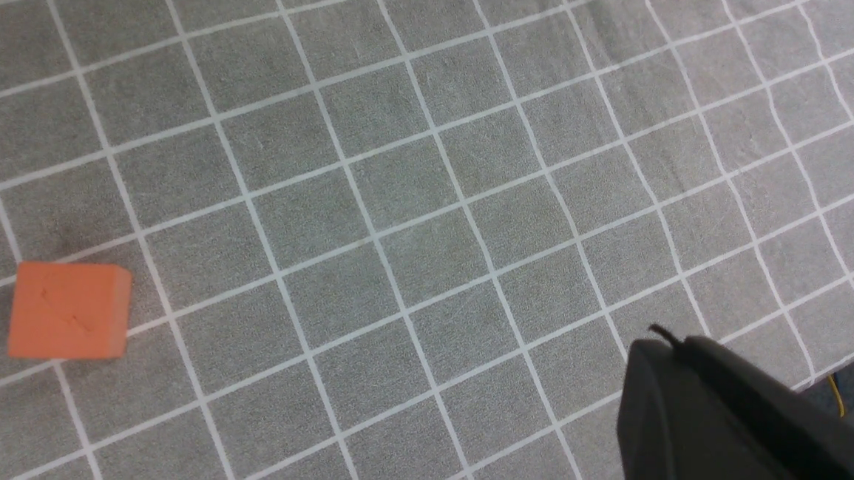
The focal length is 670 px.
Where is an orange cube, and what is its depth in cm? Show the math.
Location: (71, 296)
Opposite edges: (68, 358), (71, 263)
Size in pixels = √((71 - 68)² + (358 - 263)²) = 95 px
Physical size ≈ 3.6 cm
Depth = focal length · physical size / size in pixels = 670 · 3.6 / 95 = 25.4 cm
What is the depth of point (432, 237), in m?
0.325
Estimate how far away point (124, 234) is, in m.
0.295
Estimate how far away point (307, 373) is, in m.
0.302
